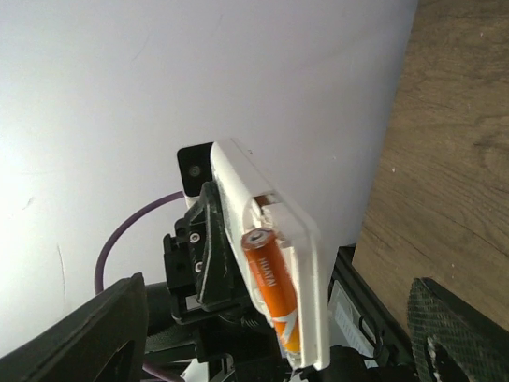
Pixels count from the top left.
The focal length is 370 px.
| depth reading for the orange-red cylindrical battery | 11 centimetres |
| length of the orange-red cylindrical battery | 4 centimetres |
